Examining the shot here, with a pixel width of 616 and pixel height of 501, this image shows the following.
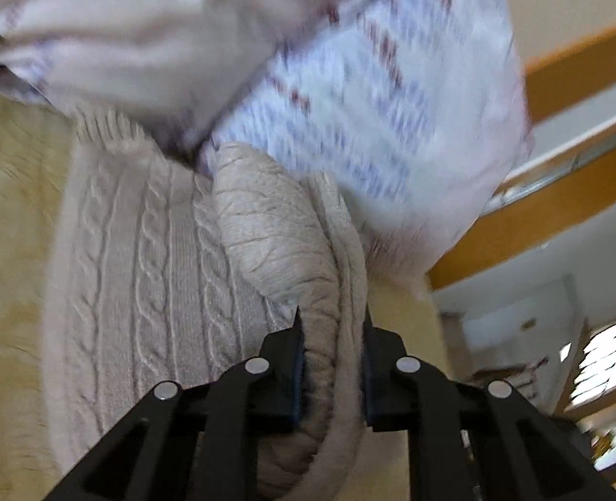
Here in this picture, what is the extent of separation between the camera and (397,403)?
0.238ft

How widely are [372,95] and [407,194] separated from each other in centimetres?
10.7

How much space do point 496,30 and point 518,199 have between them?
153.6 centimetres

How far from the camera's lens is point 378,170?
0.254 m

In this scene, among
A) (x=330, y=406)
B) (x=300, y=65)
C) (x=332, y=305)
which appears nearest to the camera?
(x=330, y=406)

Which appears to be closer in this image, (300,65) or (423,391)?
(423,391)

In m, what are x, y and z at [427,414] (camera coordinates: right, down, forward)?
(0.028, 0.040, 0.061)

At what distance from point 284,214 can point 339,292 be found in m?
0.044

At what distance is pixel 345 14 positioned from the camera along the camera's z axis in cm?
18.2

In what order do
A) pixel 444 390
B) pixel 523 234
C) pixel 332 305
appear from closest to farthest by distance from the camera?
pixel 444 390, pixel 332 305, pixel 523 234

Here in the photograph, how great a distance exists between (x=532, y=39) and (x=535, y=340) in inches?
187.70

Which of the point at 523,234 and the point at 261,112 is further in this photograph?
the point at 523,234

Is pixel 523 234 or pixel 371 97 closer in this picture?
pixel 371 97

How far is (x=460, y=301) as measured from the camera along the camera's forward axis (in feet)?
12.541

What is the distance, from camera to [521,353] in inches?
141.98

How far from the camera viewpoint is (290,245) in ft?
0.432

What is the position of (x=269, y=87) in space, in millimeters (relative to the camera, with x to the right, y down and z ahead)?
(-31, -122, 203)

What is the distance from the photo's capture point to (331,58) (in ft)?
0.642

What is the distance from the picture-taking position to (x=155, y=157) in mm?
169

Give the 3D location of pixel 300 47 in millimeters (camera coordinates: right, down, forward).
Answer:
(-9, -160, 200)

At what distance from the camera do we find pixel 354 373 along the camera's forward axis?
10.3 cm

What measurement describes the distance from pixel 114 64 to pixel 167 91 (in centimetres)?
4.2

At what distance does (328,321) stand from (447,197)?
0.857 feet
